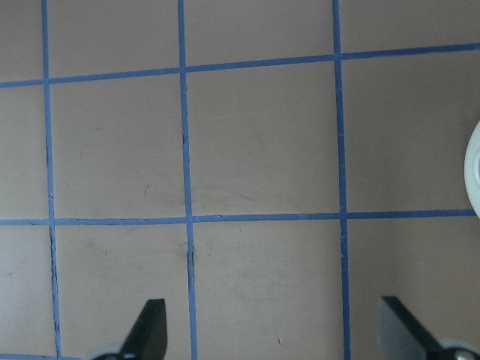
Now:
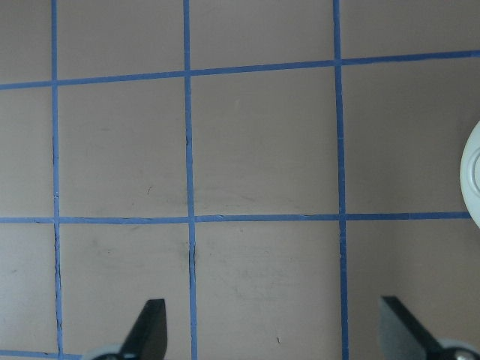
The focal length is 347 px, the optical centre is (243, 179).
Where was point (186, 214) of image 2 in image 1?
[184, 215]
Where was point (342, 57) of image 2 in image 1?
[342, 51]
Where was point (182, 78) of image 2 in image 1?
[177, 75]
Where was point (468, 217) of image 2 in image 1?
[473, 214]
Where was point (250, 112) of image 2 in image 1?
[248, 109]
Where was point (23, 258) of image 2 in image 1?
[19, 260]
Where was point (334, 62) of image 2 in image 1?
[333, 57]
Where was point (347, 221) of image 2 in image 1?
[348, 220]
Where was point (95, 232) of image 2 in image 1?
[91, 234]
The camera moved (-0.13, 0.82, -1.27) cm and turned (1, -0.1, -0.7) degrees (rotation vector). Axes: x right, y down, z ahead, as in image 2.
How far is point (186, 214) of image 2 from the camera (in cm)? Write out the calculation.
Match in image 1: (184, 215)
Lens distortion: small
Corrected for the turn = (184, 215) rotated by (-1, 0.1, 0.7) degrees = (184, 220)
Disparity in y = 220 − 214 = 6 px, too small to triangulate
Depth ≈ 56.9 cm
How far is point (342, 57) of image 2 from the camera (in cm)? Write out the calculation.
Match in image 1: (342, 51)
Lens distortion: small
Corrected for the turn = (342, 51) rotated by (-1, 0.1, 0.7) degrees = (344, 59)
Disparity in x = 344 − 342 = 2 px, too small to triangulate
Depth ≈ 53.4 cm
